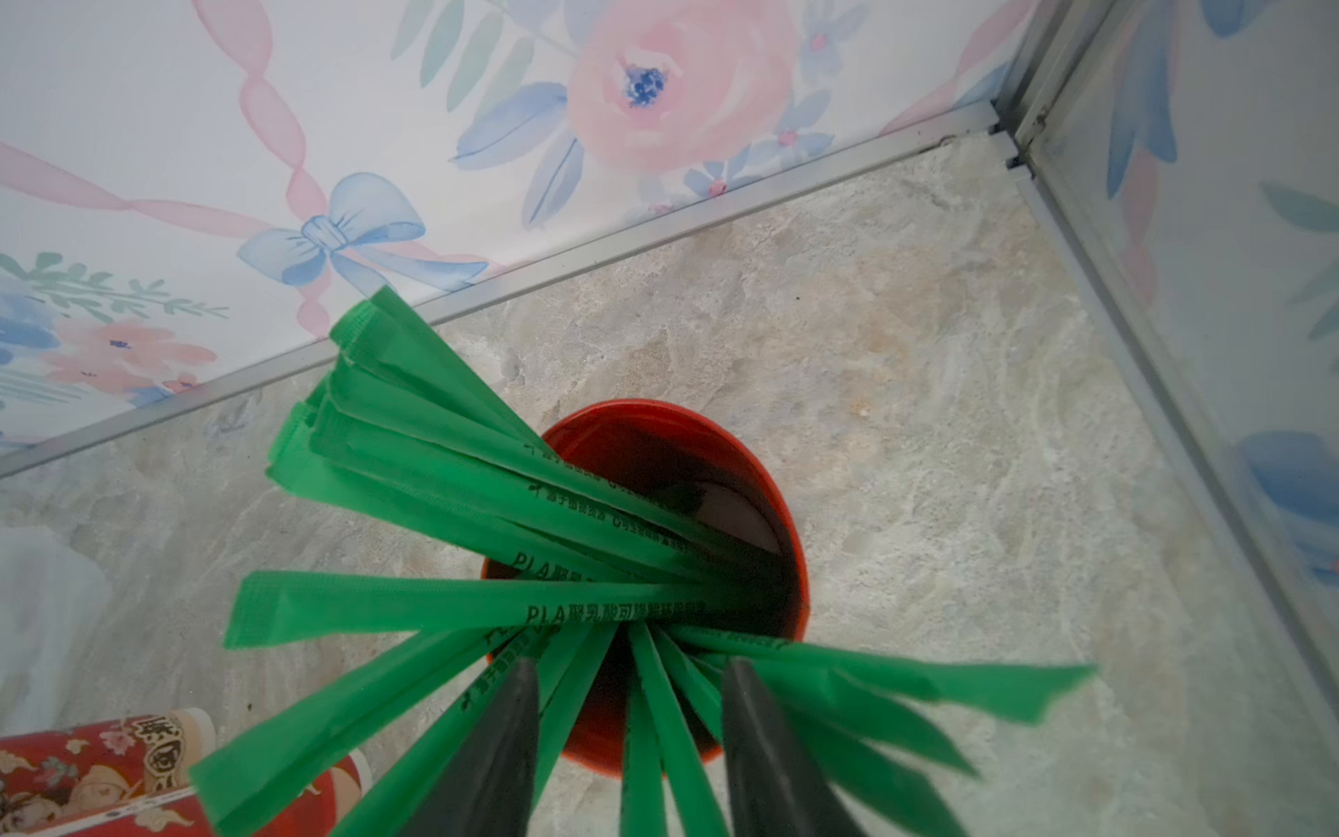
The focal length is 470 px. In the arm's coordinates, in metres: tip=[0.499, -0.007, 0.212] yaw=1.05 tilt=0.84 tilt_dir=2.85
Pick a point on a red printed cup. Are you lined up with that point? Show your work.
Red printed cup: at (95, 761)
Going straight down, the gripper lands at: (728, 633)
Offset right in the picture ≈ -0.381 m
Offset up in the picture ≈ -0.072 m
Picture right, in the arm's axes = (cos(yaw), sin(yaw)) = (cos(1.05), sin(1.05)) = (0.498, 0.867)
Picture up, in the arm's axes = (-sin(yaw), cos(yaw)) = (-0.867, 0.498)
Move = offset right · picture right + offset up · picture up = -0.381 · (0.498, 0.867) + (-0.072) · (-0.867, 0.498) = (-0.127, -0.366) m
New position = tip + move = (0.499, -0.007) + (-0.127, -0.366) = (0.372, -0.373) m
Distance to move = √((-0.127)² + (-0.366)²) = 0.387 m
Lined up (within 0.02 m)? 0.387 ≥ 0.02, so no
